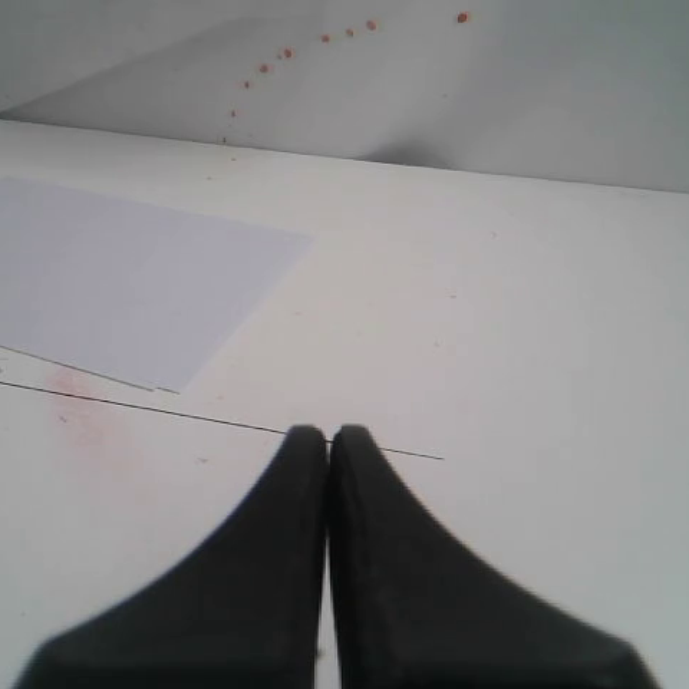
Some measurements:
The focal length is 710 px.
How far should you strafe to line up with the paper at (115,287)? In centimetres, please.
=> Left: 13.9 cm.
How far should the end effector advance along its axis to be level with the paper at (115,287)? In centimetres, please.
=> 37.4 cm.
